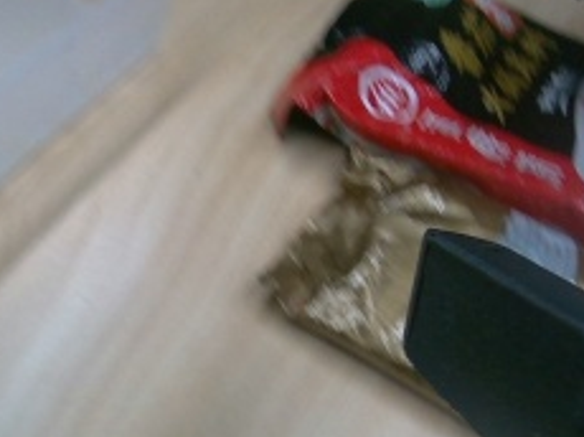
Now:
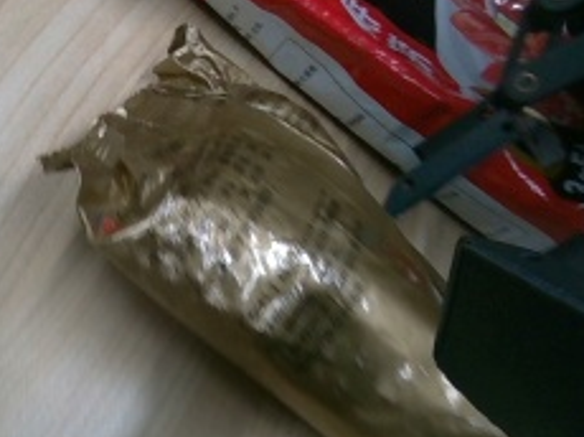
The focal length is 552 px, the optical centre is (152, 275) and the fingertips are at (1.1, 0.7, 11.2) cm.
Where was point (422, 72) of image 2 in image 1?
[550, 185]
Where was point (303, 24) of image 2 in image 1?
[438, 165]
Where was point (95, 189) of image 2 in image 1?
[291, 286]
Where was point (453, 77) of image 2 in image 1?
out of view
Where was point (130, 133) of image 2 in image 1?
[314, 240]
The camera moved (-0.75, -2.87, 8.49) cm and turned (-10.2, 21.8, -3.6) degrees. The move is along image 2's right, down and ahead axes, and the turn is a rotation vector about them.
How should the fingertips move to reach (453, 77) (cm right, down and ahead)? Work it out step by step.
Same point in image 1: out of view, so can't triangulate
Depth by eye ~ 18.0 cm
Right of the camera = (x - centre x) * depth / focal length = (453 - 152) * 18.0 / 552 = 9.8 cm
Down from the camera = (y - centre y) * depth / focal length = (77 - 275) * 18.0 / 552 = -6.5 cm
Offset = (right, down, depth) - fingertips = (9.8, -6.5, 18.0) - (1.1, 0.7, 11.2) = (8.7, -7.2, 6.8) cm
Between the fingers? no
